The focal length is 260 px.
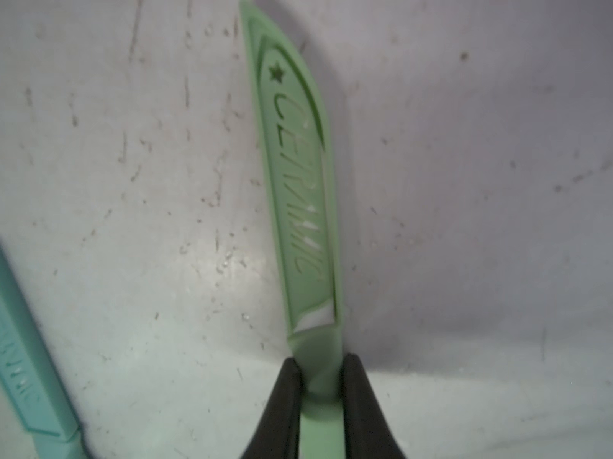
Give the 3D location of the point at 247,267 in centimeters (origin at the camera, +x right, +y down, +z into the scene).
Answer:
(-2.0, 1.2, 8.9)

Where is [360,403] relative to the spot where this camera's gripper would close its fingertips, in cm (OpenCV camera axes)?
(0.9, -0.5, -2.6)

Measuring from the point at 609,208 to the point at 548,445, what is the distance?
0.095 m

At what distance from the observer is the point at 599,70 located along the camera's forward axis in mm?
60

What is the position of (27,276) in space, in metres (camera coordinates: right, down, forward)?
(-0.101, 0.016, 0.099)

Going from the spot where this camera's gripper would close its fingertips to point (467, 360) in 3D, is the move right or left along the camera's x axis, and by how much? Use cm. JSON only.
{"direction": "right", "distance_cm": 5.4}

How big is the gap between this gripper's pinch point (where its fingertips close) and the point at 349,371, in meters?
0.016

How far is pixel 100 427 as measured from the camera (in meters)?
0.125

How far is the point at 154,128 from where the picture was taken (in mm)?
76

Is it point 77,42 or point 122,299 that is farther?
point 122,299

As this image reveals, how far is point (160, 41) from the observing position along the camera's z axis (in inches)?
2.70

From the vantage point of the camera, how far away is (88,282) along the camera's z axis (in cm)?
9.7

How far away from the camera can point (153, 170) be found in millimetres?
80

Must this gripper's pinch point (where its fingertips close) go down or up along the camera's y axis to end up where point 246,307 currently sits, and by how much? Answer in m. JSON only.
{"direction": "up", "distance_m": 0.023}

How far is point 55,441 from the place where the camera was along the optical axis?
123 mm

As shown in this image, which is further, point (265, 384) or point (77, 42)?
point (265, 384)

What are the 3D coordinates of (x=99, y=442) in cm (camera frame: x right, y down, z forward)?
(-9.8, 9.4, 12.9)

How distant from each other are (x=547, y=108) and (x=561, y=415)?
0.109m

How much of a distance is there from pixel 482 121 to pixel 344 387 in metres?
0.082

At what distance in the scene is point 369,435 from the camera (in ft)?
0.198

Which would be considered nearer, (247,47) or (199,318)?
(247,47)

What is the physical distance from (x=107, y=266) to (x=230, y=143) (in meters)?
0.062

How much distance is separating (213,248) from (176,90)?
0.045 m

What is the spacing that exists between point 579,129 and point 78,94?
5.43 inches

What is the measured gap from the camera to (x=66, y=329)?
0.106 meters
